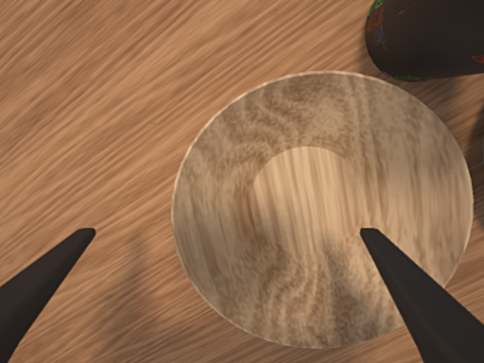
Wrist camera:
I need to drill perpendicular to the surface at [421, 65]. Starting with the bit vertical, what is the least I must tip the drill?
about 90 degrees
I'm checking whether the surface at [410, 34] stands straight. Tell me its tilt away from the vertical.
about 0 degrees
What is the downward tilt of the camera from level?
about 75 degrees
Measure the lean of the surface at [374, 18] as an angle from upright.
about 0 degrees
